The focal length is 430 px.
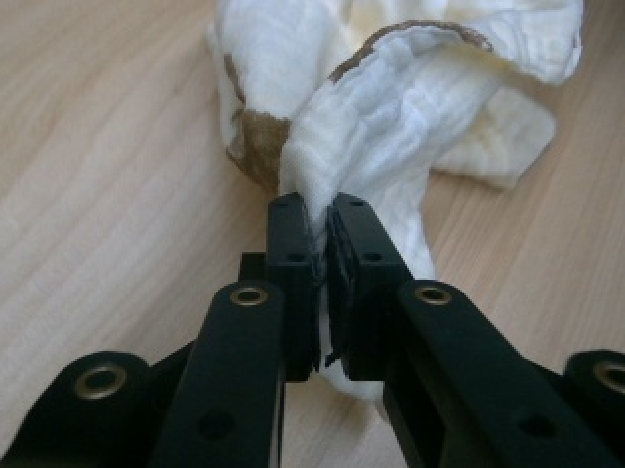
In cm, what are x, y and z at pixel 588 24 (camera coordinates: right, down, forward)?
(16.3, -12.4, 26.5)

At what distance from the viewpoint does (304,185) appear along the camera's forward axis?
0.328 feet

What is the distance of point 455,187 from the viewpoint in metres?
0.184

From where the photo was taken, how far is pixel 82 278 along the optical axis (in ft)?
0.436

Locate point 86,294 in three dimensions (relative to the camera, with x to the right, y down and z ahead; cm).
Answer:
(-7.2, 1.9, 13.1)

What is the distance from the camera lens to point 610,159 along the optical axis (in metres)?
0.216

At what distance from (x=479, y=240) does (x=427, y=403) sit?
4.73 inches

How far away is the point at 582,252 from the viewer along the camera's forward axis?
18.7 centimetres

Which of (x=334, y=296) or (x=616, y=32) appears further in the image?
(x=616, y=32)

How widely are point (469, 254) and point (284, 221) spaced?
0.338 ft

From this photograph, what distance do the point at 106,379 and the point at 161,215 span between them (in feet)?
0.316

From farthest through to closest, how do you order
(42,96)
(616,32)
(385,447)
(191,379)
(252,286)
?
(616,32) > (42,96) > (385,447) > (252,286) > (191,379)

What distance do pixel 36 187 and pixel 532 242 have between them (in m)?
0.191

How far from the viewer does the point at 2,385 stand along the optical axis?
115 millimetres

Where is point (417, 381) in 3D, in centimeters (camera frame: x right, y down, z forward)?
(1.7, 2.4, 7.1)

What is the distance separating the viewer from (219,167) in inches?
6.38

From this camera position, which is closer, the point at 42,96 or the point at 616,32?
the point at 42,96

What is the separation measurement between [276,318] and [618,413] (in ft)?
0.151

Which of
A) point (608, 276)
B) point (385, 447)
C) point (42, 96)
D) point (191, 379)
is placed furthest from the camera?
point (608, 276)

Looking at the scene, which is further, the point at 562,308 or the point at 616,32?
the point at 616,32

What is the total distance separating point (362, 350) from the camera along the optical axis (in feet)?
0.269

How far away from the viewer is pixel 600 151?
21.7 centimetres

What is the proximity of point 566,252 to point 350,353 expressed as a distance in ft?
0.467
